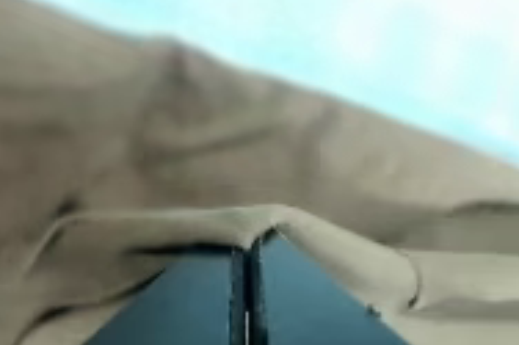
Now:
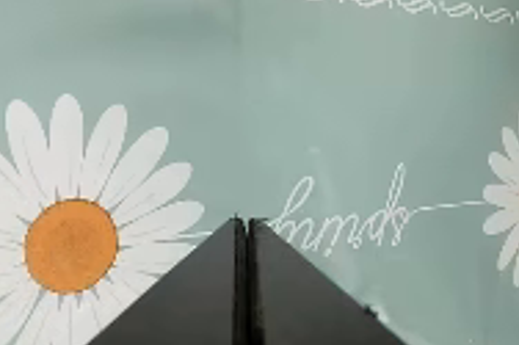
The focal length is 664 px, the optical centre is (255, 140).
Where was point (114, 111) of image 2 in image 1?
out of view
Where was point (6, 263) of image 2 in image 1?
out of view
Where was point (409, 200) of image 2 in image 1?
out of view
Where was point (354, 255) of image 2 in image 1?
out of view
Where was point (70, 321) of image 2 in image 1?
out of view
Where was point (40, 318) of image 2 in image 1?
out of view
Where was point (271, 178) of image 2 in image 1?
out of view
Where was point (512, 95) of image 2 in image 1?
out of view
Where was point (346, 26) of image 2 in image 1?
out of view
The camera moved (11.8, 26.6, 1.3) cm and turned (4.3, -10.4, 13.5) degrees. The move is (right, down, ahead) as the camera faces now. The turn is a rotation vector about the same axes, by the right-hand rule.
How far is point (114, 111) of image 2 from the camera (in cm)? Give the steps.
In image 1: out of view, so can't triangulate
Estimated depth ≈ 27.2 cm
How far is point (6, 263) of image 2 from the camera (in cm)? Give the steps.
In image 1: out of view, so can't triangulate
Estimated depth ≈ 24.9 cm
